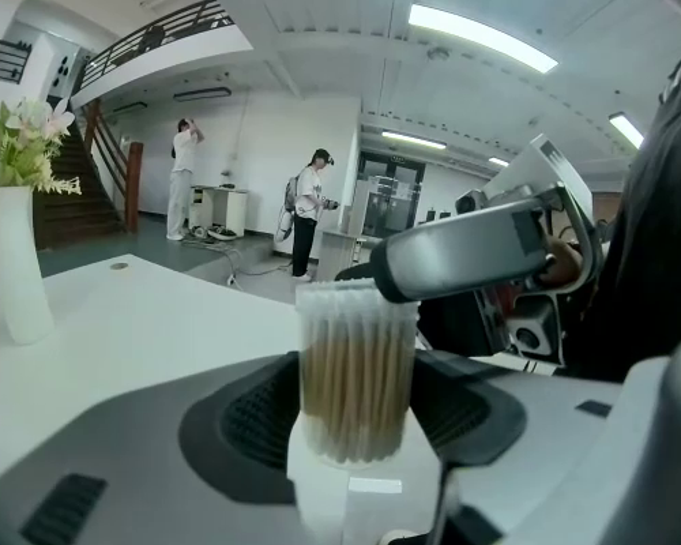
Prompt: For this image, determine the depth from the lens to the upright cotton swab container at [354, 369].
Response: About 8 cm

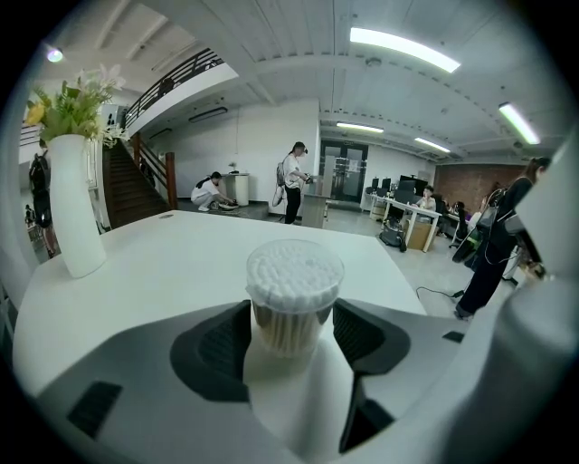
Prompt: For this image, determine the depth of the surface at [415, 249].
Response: About 202 cm

